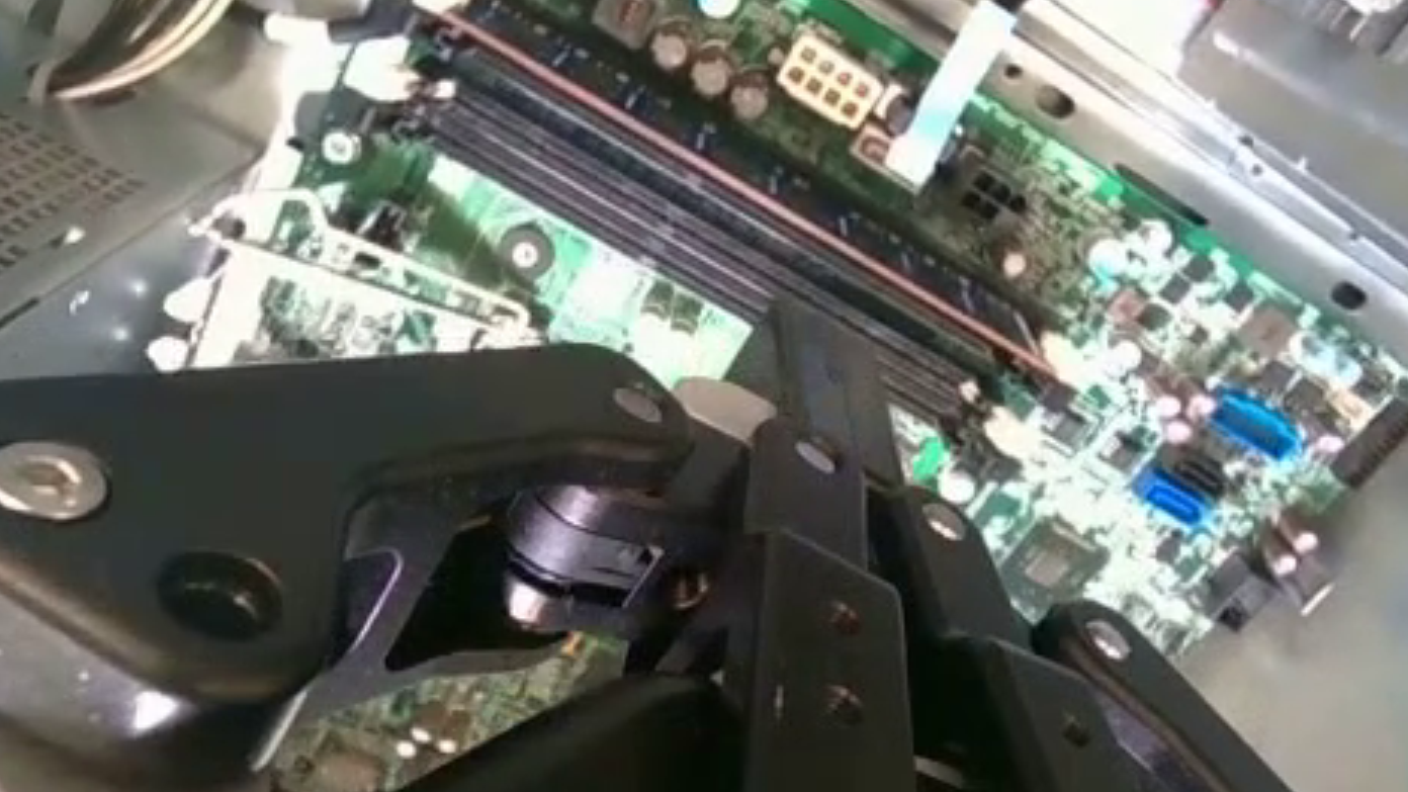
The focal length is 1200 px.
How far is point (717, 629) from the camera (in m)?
0.095
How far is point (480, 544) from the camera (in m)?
0.106
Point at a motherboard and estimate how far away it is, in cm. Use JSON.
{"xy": [617, 138], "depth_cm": 24.5}
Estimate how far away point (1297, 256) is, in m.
0.270
